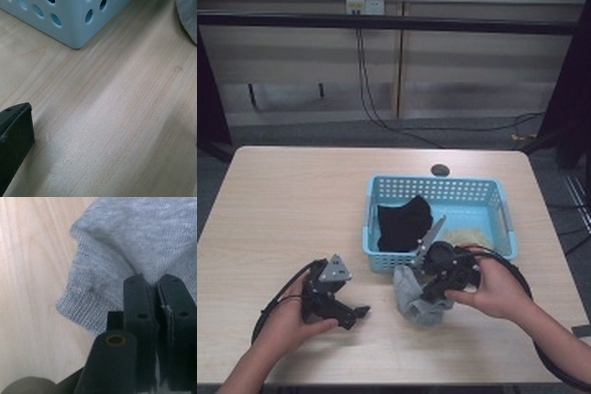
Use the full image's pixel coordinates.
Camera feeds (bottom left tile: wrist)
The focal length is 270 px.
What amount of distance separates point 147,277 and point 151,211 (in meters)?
0.025

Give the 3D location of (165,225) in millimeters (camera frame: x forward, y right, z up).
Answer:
(98, 25, 26)

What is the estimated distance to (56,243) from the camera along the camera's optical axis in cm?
17.2

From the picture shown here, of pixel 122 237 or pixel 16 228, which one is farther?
pixel 16 228

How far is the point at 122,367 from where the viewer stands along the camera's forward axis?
61 mm

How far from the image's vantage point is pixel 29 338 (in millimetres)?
178

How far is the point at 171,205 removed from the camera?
0.098 meters

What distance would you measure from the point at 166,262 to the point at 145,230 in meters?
0.015

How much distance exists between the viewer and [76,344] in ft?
0.564

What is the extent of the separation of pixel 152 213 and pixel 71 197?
0.280 ft

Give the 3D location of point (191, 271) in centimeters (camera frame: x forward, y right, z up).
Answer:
(10.9, 3.9, 1.0)

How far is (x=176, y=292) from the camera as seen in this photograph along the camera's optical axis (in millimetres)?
87

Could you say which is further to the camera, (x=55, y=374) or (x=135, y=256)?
(x=55, y=374)

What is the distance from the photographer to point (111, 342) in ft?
0.235

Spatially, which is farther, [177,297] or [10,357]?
[10,357]

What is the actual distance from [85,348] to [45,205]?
3.68 inches

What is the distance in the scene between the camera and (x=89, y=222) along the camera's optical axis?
104 millimetres

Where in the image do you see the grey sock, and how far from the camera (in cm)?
[175, 212], 9.7 cm
